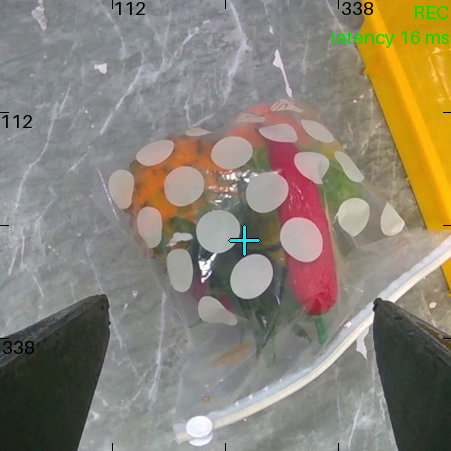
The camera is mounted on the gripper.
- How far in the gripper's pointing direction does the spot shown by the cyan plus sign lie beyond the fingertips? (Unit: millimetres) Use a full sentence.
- Moving straight along its axis, the tool tip reaches the level of the spot shown by the cyan plus sign after 111 millimetres.
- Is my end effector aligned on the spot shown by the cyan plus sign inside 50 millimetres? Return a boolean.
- False
